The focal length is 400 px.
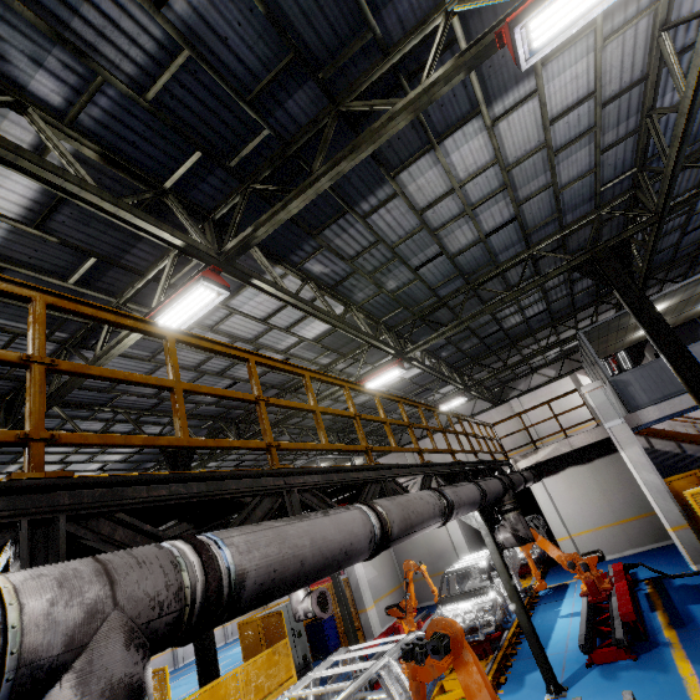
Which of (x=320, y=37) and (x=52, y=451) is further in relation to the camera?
(x=52, y=451)

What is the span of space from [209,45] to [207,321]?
6060mm

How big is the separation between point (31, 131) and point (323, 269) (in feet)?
18.7

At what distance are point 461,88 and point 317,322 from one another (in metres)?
6.70

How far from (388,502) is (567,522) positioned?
48.7ft

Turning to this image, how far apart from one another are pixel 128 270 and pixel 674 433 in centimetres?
2327

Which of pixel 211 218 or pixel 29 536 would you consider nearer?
pixel 29 536

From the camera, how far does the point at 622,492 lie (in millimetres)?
14889

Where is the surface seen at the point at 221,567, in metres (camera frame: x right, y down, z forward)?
(-0.70, 1.19, 2.16)

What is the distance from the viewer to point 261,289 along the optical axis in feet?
24.5

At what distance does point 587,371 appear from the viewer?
724 inches

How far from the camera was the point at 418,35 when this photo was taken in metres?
5.43

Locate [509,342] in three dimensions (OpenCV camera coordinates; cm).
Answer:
(741, -35, 1868)

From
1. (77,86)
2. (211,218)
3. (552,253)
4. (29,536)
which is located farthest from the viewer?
(552,253)

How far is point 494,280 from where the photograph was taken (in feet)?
41.9

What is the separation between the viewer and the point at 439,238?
9.87m

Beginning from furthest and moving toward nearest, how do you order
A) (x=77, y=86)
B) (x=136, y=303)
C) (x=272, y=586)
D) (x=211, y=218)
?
(x=136, y=303), (x=211, y=218), (x=77, y=86), (x=272, y=586)

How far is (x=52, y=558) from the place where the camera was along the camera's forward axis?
1987 mm

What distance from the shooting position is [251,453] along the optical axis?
21522mm

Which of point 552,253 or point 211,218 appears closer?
point 211,218

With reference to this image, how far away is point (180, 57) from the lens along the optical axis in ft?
15.9

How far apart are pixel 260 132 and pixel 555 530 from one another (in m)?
16.9

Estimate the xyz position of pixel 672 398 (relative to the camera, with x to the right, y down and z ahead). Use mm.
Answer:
(9510, 1433, 11916)
